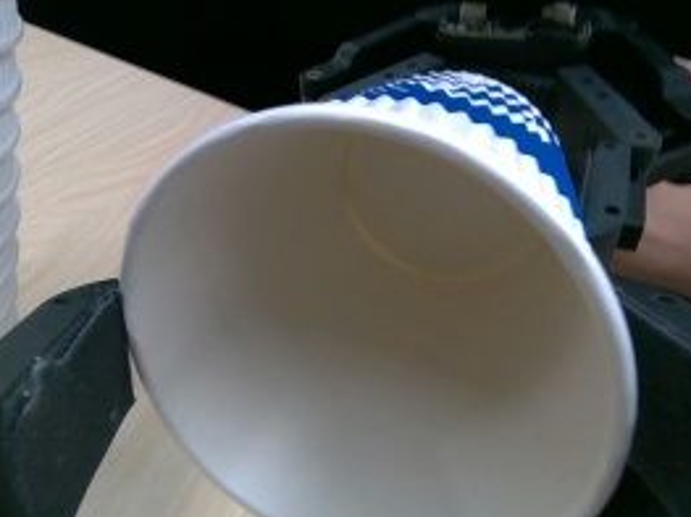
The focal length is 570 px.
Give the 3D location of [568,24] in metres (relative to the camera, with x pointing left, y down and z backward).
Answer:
(-0.070, -0.074, -0.188)

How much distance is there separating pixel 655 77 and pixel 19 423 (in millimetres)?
176

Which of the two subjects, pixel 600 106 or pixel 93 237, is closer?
pixel 600 106

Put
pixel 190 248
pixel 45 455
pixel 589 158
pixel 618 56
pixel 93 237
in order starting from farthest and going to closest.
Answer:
pixel 93 237, pixel 618 56, pixel 589 158, pixel 190 248, pixel 45 455

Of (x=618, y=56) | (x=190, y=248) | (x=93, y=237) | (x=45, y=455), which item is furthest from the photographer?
(x=93, y=237)

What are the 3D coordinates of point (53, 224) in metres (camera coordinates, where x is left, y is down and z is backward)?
(0.160, -0.019, -0.299)

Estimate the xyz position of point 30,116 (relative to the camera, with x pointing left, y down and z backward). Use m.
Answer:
(0.227, -0.102, -0.391)

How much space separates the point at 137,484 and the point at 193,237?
14.6cm

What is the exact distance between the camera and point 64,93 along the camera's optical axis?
0.445 meters

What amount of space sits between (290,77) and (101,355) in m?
0.585

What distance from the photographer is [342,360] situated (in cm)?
10.8

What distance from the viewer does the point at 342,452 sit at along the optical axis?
0.100 meters

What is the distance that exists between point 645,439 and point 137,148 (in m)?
0.399

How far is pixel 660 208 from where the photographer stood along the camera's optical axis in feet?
1.142

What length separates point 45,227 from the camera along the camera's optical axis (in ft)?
0.970

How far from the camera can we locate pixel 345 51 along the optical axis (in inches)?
7.65

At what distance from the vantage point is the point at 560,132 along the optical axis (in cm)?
16.9

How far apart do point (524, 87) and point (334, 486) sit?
137 mm

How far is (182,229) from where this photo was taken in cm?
8.5

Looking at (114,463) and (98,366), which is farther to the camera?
(114,463)

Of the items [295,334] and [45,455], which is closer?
[45,455]

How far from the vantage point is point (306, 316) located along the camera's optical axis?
10.8 cm
